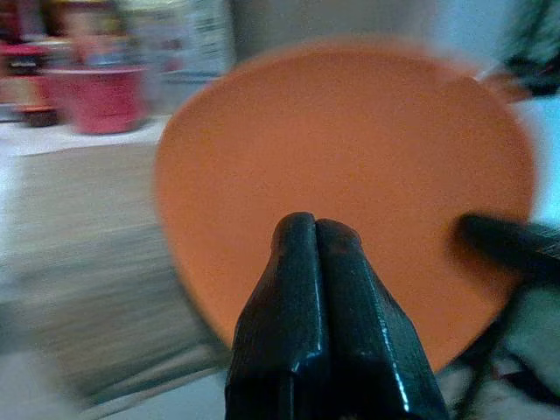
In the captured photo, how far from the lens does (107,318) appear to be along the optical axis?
26.7cm

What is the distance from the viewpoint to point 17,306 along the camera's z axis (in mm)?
236

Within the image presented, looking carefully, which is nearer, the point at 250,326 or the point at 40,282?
the point at 250,326

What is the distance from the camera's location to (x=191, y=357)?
0.329 metres

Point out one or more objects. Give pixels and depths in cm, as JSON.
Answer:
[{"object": "pale printed container", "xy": [188, 40], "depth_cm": 51.8}]

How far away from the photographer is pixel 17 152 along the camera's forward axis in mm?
439

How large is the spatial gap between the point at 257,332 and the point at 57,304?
24.4 centimetres

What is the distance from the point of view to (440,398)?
5.8 cm

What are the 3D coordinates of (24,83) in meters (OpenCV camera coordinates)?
(-0.366, -0.176, 0.496)

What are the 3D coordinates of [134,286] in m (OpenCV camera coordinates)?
(-0.114, 0.059, 0.268)

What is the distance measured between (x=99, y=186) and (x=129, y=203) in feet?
0.186

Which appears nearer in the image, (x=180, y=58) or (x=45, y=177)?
(x=45, y=177)

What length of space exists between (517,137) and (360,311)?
0.175 m

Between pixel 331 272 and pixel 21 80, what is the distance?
1.966 ft

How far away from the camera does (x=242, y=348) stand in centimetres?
6.2

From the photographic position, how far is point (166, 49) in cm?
53.9

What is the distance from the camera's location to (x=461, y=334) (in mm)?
202

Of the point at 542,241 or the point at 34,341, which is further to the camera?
the point at 34,341
